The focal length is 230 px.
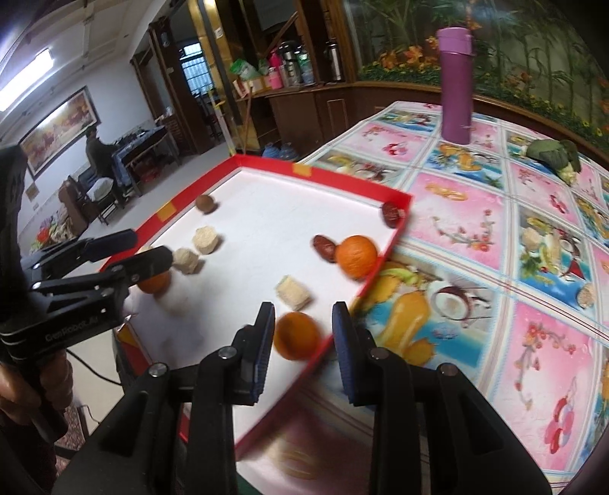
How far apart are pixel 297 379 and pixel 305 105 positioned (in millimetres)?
1533

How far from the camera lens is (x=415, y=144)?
0.340 meters

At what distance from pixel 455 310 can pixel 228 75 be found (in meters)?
2.200

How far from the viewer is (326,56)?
1133mm

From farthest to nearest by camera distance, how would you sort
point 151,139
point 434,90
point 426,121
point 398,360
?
point 151,139
point 434,90
point 426,121
point 398,360

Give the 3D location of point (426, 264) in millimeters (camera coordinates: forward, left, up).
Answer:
(179, -105, -11)

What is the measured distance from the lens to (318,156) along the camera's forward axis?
337 mm

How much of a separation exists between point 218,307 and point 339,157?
267mm

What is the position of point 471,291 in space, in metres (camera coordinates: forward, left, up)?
(0.150, -0.136, -0.032)

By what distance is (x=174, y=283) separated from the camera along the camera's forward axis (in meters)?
0.209

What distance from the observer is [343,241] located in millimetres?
175

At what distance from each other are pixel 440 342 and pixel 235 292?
0.538 ft

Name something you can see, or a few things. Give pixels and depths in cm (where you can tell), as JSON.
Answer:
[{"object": "green vegetable", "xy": [555, 156]}, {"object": "red-rimmed white tray", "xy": [342, 182], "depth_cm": 24.4}, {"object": "flowered pink cloth", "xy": [533, 342]}, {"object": "purple flask", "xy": [455, 83], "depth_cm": 25.0}]

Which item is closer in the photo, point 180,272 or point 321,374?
point 321,374

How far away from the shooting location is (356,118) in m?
1.301

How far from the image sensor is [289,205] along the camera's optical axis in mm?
257

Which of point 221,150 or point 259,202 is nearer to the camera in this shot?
point 259,202

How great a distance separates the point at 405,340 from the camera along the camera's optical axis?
141 millimetres
